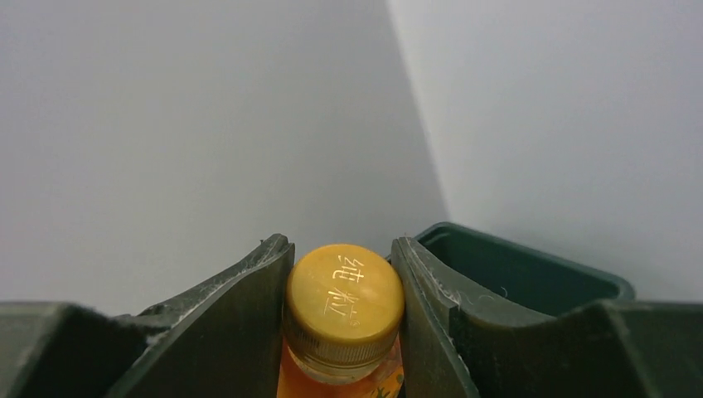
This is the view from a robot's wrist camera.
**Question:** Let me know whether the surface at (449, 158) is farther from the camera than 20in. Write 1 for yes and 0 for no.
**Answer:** 1

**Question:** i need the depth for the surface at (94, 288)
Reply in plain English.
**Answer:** The surface at (94, 288) sits about 18.2in away.

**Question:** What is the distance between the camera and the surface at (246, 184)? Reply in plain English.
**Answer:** The surface at (246, 184) sits about 20.0in away.

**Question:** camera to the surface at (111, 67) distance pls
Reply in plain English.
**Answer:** Maybe 15.8in.

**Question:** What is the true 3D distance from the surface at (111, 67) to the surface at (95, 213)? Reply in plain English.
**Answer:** Approximately 7.0in.

